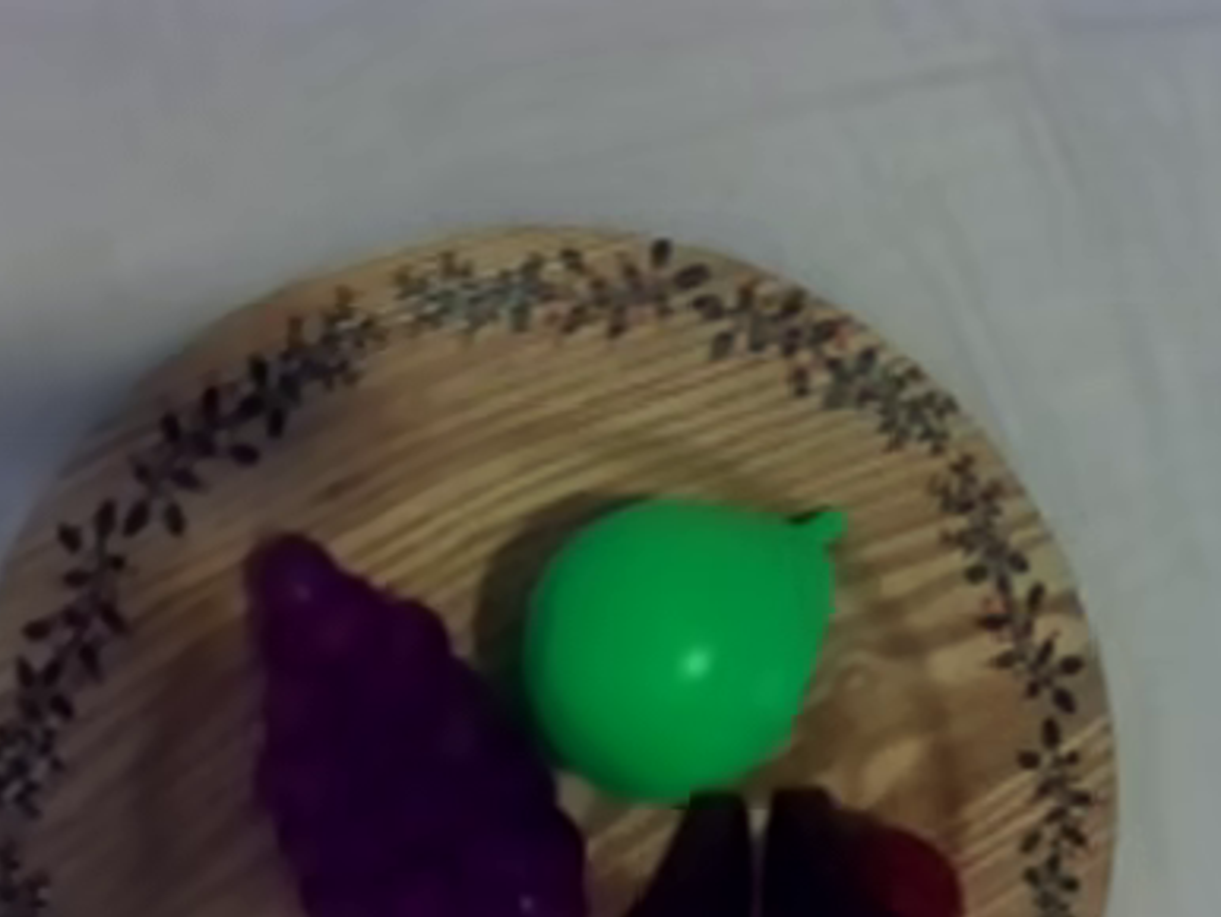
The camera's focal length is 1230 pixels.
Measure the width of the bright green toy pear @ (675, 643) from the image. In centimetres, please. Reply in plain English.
My estimate is 6.8 cm.

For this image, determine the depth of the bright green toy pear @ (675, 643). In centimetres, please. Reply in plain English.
Estimated at 26.9 cm.

